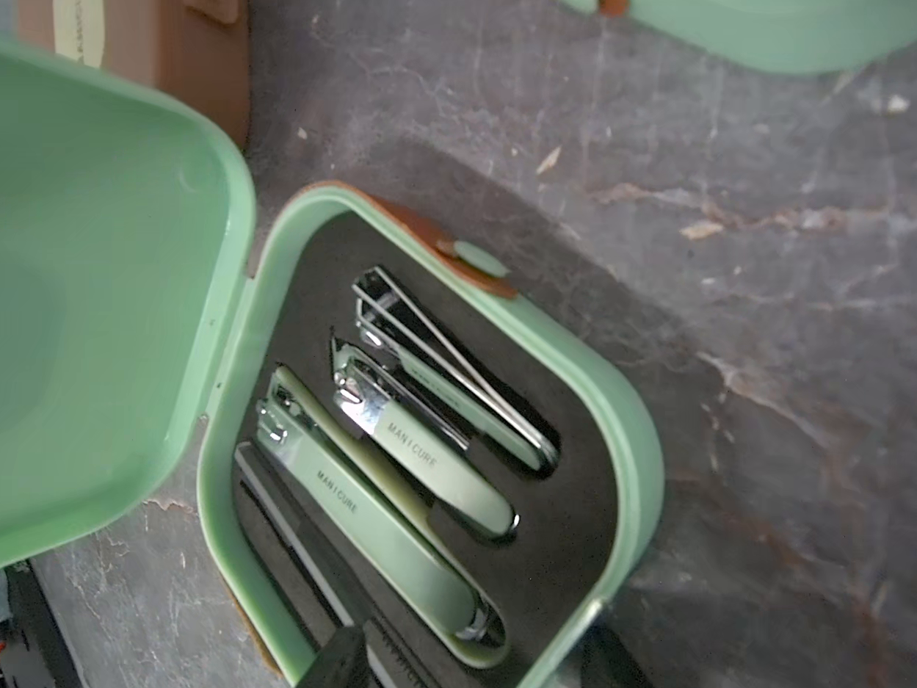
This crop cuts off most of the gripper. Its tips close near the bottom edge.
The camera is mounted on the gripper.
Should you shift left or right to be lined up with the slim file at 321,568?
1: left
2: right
1
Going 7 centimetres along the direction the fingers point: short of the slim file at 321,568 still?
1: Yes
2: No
2
